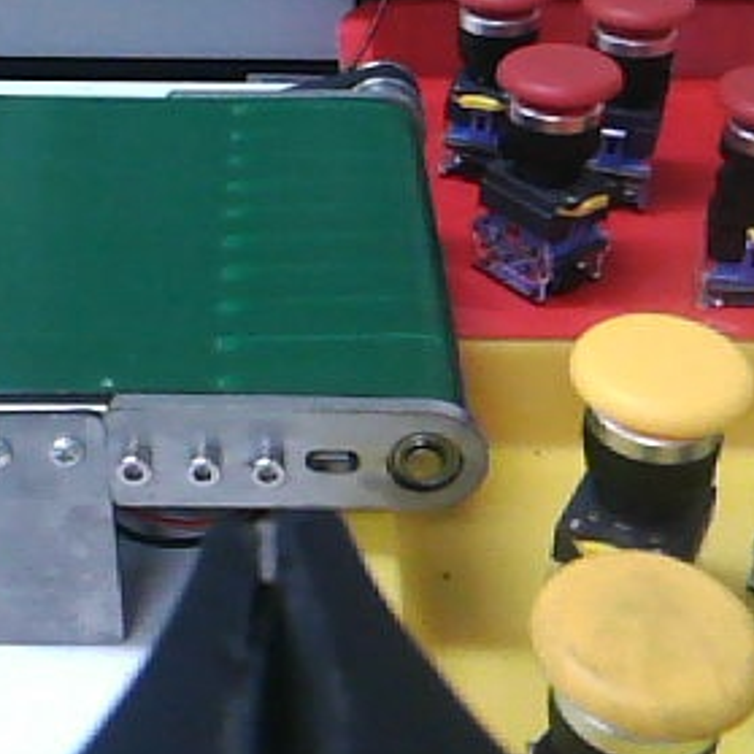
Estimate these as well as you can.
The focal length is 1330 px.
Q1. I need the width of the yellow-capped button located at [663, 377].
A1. About 37 mm

